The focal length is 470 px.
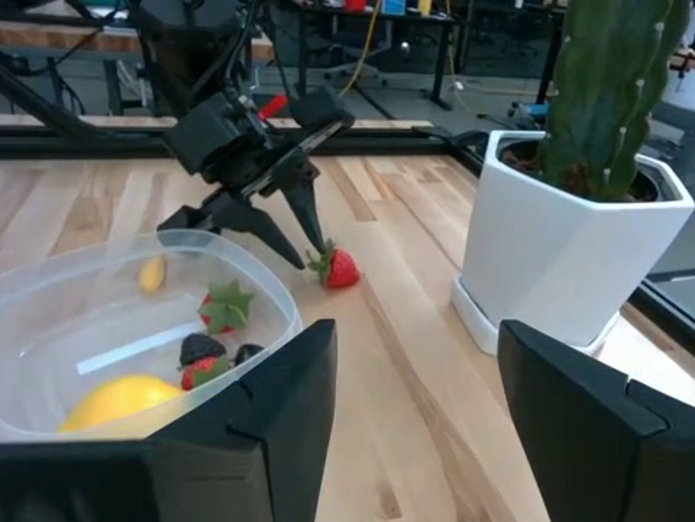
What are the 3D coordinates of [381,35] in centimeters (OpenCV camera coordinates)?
(30.2, -197.0, 410.0)

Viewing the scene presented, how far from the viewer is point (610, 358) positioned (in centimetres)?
34.6

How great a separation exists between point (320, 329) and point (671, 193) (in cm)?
29.6

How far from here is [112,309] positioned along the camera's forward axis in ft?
1.168

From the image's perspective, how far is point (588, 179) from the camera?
289 millimetres

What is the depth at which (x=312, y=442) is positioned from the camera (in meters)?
0.081

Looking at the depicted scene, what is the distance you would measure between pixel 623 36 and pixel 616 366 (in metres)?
0.230

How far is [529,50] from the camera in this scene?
4.552m

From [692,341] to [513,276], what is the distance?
0.609 ft

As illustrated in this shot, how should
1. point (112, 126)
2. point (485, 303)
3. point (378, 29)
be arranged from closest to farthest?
point (485, 303), point (112, 126), point (378, 29)

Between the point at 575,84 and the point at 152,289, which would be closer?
the point at 575,84

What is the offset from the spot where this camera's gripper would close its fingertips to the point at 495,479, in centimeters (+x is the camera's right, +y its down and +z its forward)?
(6.4, 10.5, 15.1)

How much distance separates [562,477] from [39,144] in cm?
66.5

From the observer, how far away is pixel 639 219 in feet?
0.851

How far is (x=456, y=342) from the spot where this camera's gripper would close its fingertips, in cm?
25.8

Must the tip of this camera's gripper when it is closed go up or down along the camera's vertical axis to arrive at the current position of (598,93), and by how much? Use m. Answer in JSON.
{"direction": "up", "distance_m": 0.117}

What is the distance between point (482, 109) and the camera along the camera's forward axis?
3.808 m

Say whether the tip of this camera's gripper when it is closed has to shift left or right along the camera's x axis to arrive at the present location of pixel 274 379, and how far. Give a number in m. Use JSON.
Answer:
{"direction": "left", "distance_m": 0.031}

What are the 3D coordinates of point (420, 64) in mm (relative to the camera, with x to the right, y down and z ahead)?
(681, -1816, 4313)

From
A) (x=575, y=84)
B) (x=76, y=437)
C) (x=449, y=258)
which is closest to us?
(x=76, y=437)

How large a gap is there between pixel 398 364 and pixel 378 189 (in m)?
0.299

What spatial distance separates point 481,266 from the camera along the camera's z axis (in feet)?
1.105

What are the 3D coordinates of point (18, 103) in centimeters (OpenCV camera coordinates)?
(-37.2, -17.8, 56.4)

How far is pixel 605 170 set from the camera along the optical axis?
28.0 cm

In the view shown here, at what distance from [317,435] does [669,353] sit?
1.247 ft

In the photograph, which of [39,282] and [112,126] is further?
[112,126]

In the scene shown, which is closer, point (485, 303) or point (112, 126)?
point (485, 303)
